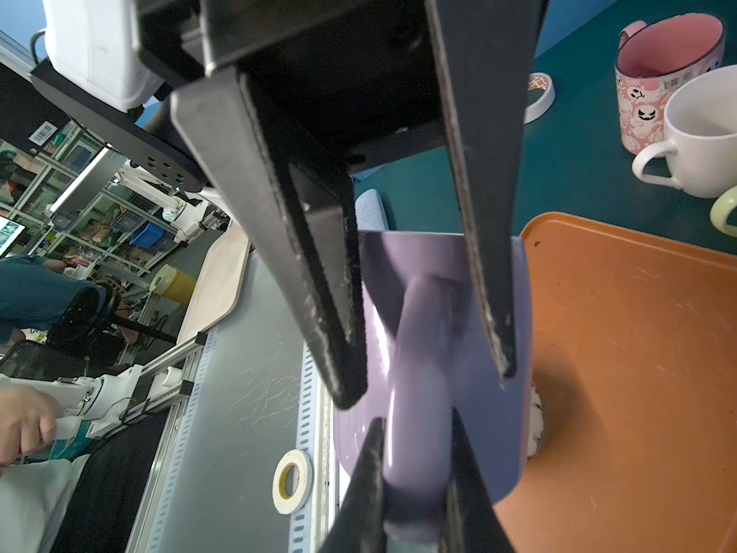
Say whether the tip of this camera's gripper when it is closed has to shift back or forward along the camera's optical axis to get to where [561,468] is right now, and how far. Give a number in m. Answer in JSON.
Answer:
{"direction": "forward", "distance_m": 0.197}

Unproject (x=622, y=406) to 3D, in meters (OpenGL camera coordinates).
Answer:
(0.240, -0.114, -0.281)

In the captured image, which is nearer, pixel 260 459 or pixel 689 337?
pixel 689 337

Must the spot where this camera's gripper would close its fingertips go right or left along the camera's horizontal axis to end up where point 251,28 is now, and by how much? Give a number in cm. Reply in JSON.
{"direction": "left", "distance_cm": 3.2}

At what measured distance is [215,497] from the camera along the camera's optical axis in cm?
59.1

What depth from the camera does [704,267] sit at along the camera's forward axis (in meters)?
0.28

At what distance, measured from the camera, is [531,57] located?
2.17 inches

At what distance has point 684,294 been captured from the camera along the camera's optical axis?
0.28 meters

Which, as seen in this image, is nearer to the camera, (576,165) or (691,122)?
(691,122)

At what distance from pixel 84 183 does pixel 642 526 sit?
124.1 cm

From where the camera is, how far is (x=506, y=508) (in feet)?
1.02

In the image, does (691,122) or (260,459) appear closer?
(691,122)

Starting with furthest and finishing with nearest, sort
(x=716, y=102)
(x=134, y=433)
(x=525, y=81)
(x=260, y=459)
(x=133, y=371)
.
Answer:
(x=133, y=371), (x=134, y=433), (x=260, y=459), (x=716, y=102), (x=525, y=81)

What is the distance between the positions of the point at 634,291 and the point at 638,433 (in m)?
0.13

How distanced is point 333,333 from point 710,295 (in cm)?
38.2

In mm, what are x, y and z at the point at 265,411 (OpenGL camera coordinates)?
(-184, -227, -606)

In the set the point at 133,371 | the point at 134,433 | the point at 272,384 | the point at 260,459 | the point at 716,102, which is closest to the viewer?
the point at 716,102

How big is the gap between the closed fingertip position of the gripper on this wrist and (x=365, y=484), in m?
0.03

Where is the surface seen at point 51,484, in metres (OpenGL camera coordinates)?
(-0.806, -0.493, -0.926)

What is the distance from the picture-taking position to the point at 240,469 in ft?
1.91

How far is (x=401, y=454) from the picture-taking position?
7.0cm

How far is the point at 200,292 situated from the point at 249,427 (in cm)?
56.0

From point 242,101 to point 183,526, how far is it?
763 millimetres

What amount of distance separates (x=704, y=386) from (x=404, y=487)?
1.116 ft

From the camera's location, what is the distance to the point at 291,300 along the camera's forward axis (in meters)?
0.08

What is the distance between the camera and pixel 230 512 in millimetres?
553

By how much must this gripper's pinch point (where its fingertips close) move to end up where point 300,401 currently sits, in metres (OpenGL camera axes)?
(-0.121, -0.154, -0.464)
